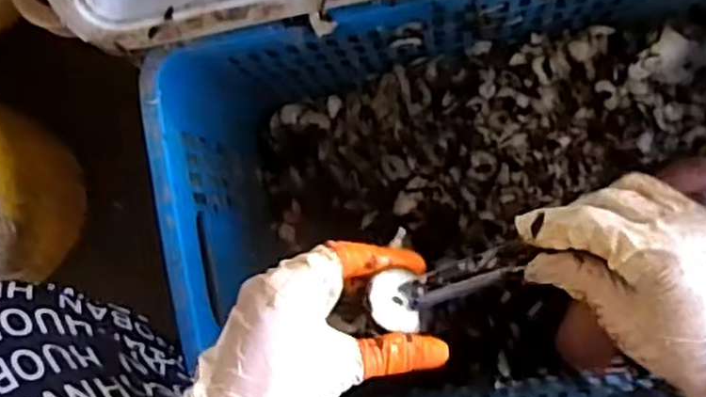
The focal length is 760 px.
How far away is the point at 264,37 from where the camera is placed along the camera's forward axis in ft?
1.812

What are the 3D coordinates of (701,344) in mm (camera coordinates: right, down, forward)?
(157, 67, 345)

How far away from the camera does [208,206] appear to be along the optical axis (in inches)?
24.28

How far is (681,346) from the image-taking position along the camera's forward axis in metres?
0.347

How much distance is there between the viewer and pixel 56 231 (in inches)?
30.76

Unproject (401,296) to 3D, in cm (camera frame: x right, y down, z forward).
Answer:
(2.6, 5.4, 40.7)

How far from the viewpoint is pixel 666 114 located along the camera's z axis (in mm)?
730

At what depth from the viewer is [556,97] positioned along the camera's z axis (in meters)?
0.694

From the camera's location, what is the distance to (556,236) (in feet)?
1.228

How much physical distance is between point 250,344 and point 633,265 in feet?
0.604

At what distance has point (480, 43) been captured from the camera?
681 millimetres

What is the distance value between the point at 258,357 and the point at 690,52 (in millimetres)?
548

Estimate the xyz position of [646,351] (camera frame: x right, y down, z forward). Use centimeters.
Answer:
(13.8, 7.3, 35.8)

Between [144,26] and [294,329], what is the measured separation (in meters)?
0.239

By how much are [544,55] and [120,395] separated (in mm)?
466

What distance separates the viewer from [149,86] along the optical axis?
55.3 cm
